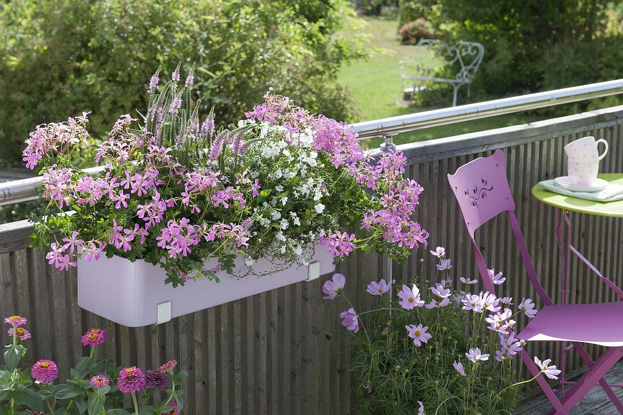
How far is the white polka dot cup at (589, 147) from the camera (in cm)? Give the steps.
Endpoints: (564, 148), (608, 149)
True size ~ 15.6 cm
Apparent size = sqrt((608 - 564)**2 + (149 - 148)**2) = 44 px
Focal length ~ 770 px
Distance from the camera = focal length * true size / apparent size = 770 * 15.6 / 44 = 273.0 cm
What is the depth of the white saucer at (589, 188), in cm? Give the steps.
Endpoints: (554, 181), (608, 185)
True size ~ 19.2 cm
Apparent size = sqrt((608 - 554)**2 + (185 - 181)**2) = 54 px
Distance from the camera = focal length * true size / apparent size = 770 * 19.2 / 54 = 273.8 cm
